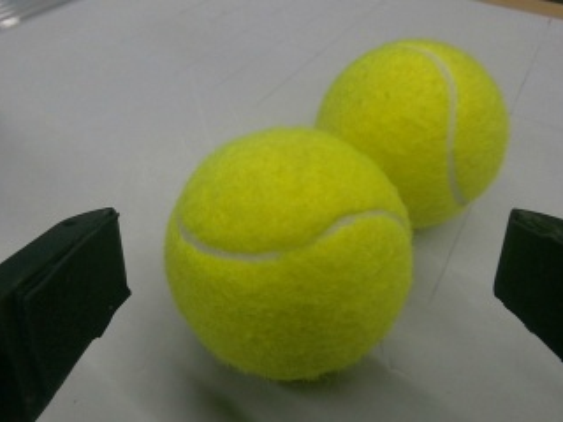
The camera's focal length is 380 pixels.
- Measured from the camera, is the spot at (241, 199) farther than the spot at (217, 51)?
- no
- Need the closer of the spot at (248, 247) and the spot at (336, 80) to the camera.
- the spot at (248, 247)
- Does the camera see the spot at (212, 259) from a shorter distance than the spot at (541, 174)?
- yes
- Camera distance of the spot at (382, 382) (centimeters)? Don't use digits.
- twelve centimetres
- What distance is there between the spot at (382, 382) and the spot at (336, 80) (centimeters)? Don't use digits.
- ten centimetres
